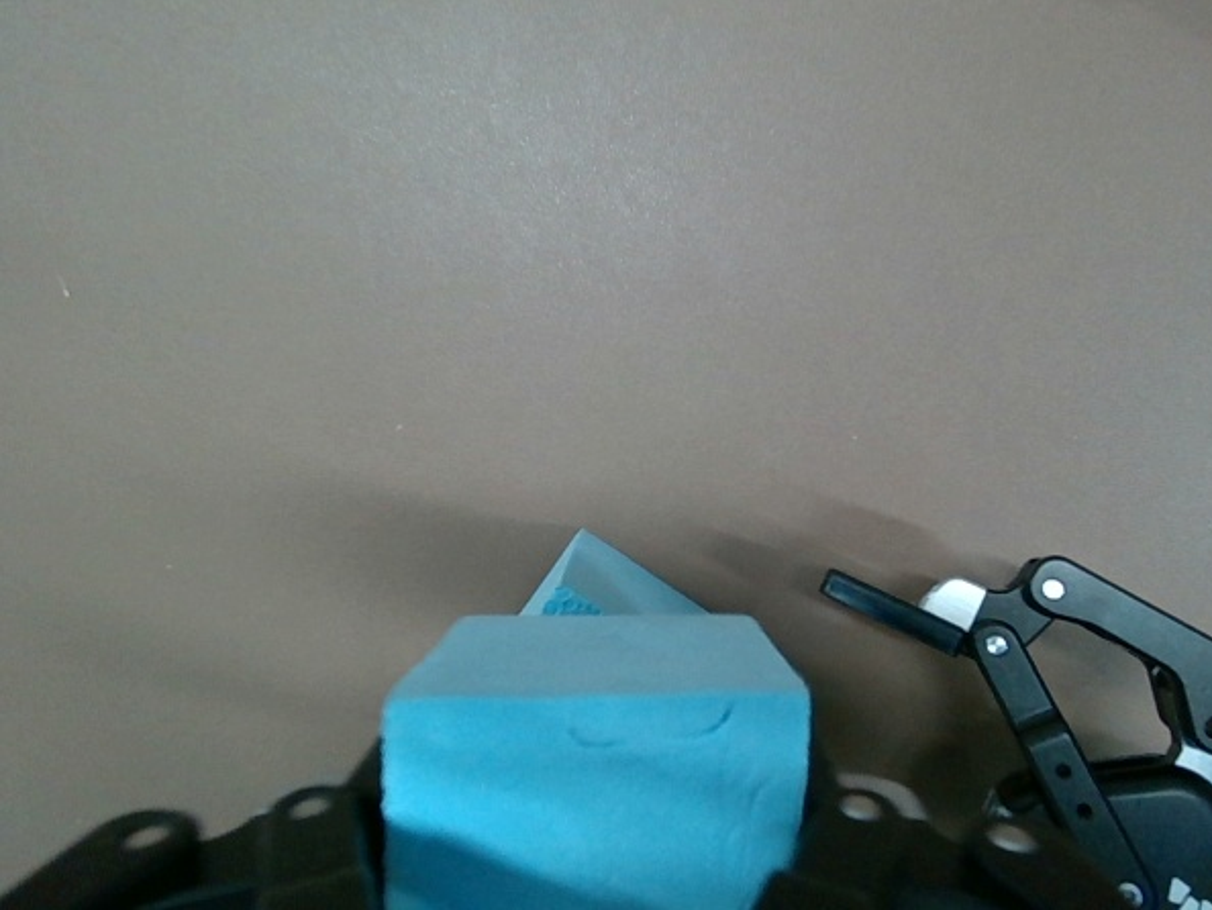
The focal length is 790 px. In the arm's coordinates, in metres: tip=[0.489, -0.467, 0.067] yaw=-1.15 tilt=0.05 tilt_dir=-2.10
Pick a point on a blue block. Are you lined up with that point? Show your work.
Blue block: pixel (604, 762)
Going straight down, the gripper lands at: (619, 603)
Offset right in the picture ~ 0.002 m
Offset up in the picture ~ 0.024 m, ignoring height (the point only appears below the landing spot because of the viewpoint)
Picture right, in the arm's axes = (cos(yaw), sin(yaw)) = (cos(-1.15), sin(-1.15)) = (0.408, -0.913)
Picture up, in the arm's axes = (-sin(yaw), cos(yaw)) = (0.913, 0.408)
Move = offset right * picture right + offset up * picture up = 0.002 * (0.408, -0.913) + 0.024 * (0.913, 0.408) = (0.023, 0.008) m
New position = tip + move = (0.489, -0.467) + (0.023, 0.008) = (0.512, -0.459) m
Length of the move = sqrt(0.023**2 + 0.008**2) = 0.024 m
Lined up (within 0.02 m)? 0.024 >= 0.02, so no
